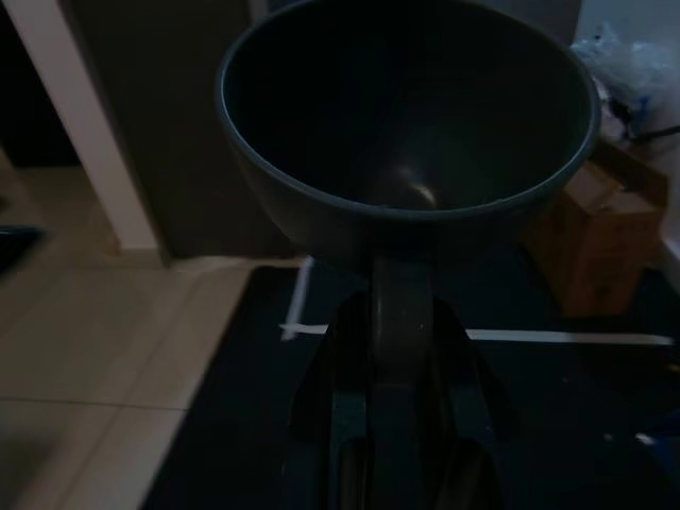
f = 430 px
- Which is closer to the camera if you compare the bowl located at (409,128) and pixel (589,292)?
= bowl located at (409,128)
- How far would I have to move to get from pixel (500,239) to the bowl located at (409,128) in a straight line in meters?
= 0.086
- Farther one, pixel (60,67) or pixel (262,167)?
= pixel (60,67)
- Tell me the distance from the camera to pixel (115,392). Give it in meters.
= 1.007
- Estimate how far from the lens pixel (220,364) is. Give it in meters.
= 1.045
